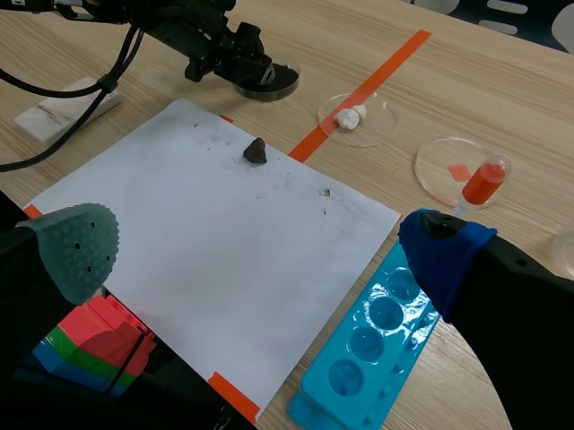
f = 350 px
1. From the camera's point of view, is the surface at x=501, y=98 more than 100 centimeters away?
no
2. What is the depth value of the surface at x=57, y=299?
8.9 centimeters
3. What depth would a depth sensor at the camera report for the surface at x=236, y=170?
36.6 centimeters
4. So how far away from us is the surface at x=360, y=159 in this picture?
37.4 centimeters
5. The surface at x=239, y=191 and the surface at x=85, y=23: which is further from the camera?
the surface at x=85, y=23
